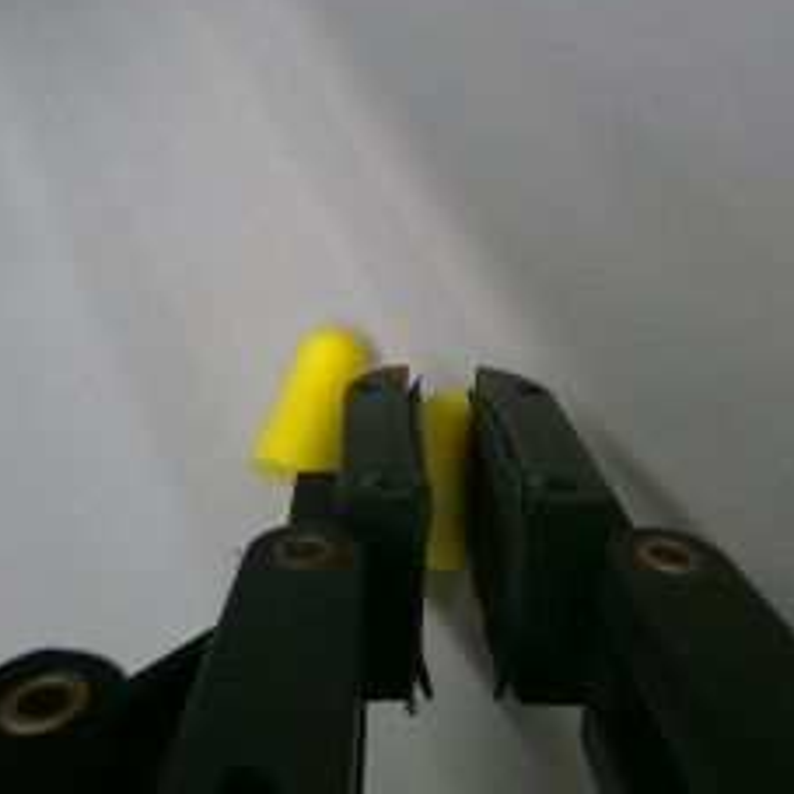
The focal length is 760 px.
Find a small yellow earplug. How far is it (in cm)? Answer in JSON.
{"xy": [299, 445], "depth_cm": 9.1}
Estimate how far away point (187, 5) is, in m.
0.163
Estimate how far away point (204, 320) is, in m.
0.133
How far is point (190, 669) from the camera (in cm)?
6.4
